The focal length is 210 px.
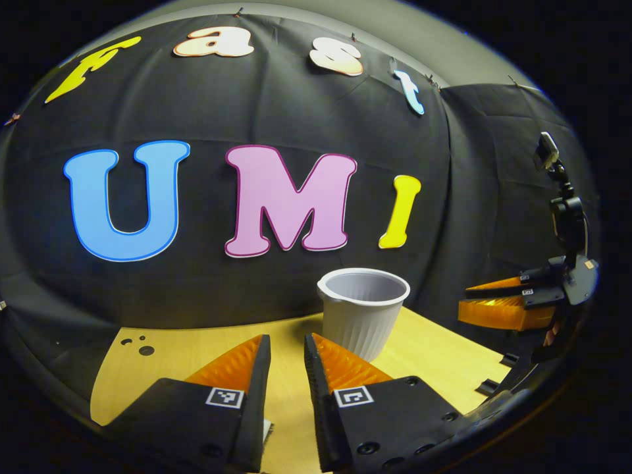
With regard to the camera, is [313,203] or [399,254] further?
[399,254]

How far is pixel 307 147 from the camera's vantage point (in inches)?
14.65

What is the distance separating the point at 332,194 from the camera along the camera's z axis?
0.43 m

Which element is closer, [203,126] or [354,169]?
[203,126]

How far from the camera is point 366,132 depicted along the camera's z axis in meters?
0.42

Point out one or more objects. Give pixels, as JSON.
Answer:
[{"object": "yellow table", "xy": [176, 365]}, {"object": "white ribbed garbage bin", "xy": [362, 316]}]

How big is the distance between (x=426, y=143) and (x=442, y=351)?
64.6 cm

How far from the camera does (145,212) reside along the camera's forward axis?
27.0 cm

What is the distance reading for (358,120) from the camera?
40.5cm

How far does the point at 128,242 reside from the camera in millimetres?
267

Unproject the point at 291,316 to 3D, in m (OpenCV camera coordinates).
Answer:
(-0.055, 0.224, 0.482)

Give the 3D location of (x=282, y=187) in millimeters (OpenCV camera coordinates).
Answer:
(-60, -105, 375)

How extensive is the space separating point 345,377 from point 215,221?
0.34 meters

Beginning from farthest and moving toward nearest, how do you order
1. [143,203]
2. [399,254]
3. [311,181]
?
[399,254]
[311,181]
[143,203]

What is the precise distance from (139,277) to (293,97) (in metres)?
0.51

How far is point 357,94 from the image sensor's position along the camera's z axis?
1.260 feet

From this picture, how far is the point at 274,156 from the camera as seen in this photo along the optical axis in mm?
349

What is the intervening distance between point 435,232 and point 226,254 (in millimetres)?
669
